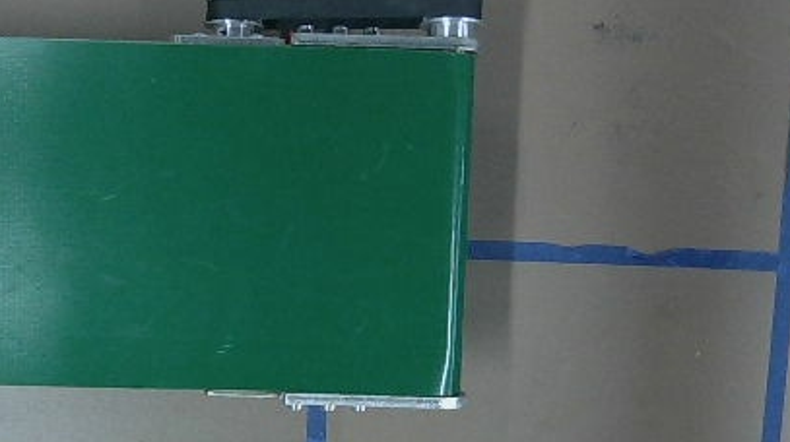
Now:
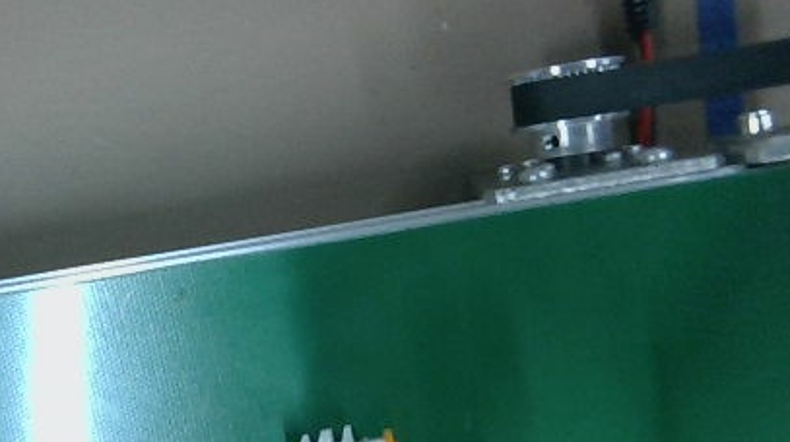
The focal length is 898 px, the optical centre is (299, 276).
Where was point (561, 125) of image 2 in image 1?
[227, 21]
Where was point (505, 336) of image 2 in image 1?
[167, 106]
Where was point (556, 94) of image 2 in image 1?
[227, 5]
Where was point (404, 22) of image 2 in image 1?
out of view
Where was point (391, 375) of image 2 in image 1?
[107, 116]
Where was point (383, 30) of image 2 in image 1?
out of view
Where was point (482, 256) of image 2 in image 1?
[162, 64]
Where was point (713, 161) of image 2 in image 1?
[278, 39]
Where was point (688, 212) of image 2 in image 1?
[262, 61]
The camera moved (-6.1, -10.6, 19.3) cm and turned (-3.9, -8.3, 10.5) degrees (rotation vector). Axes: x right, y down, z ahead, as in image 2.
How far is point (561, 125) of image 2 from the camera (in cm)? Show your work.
Match in image 1: (227, 21)
Lens distortion: small
Without the rotation = (227, 21) rotated by (3.9, 8.3, -10.5) degrees = (305, -39)
Disparity in x = 305 − 561 = -256 px
Pixels from centre = 305 − 299 = 6 px
Depth = (focal length × move right − pixels from centre × move ahead) ÷ disparity = (898 × (-6.1) − 6 × 19.3) ÷ (-256) = (-5477.8 − 115.8) ÷ (-256) = -5593.6 ÷ (-256) = 21.9 cm
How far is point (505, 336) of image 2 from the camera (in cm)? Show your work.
Match in image 1: (167, 106)
Lens distortion: small
Without the rotation = (167, 106) rotated by (3.9, 8.3, -10.5) degrees = (262, 60)
Disparity in y = 60 − 336 = -276 px
Pixels from centre = 60 − 276 = -216 px
Depth = (focal length × move down − pixels from centre × move ahead) ÷ disparity = (898 × (-10.6) − (-216) × 19.3) ÷ (-276) = (-9518.8 − (-4168.8)) ÷ (-276) = -5350 ÷ (-276) = 19.4 cm
